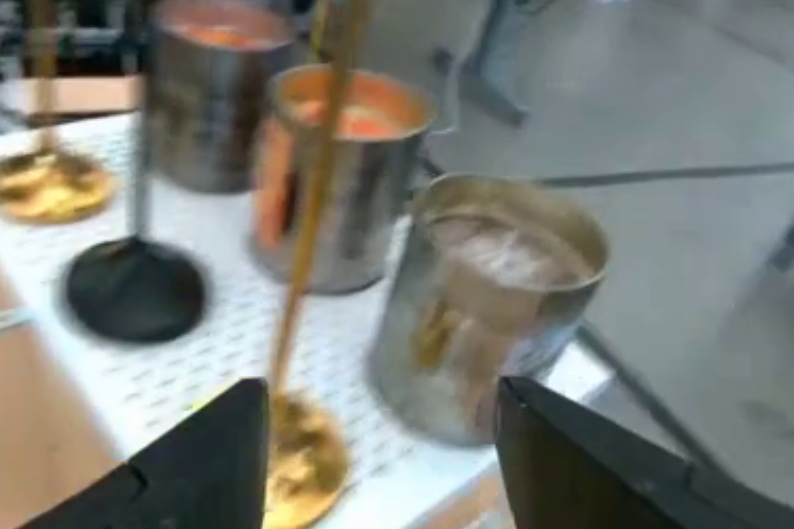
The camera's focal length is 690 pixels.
**Question:** If the camera had to dodge the rack at (166, 400), which way should it dodge, right or left?
**Answer:** right

**Question:** If an object at the centre and the rack at (166, 400) were listed from right to left, would the rack at (166, 400) be listed before or after the centre object?
**Answer:** after

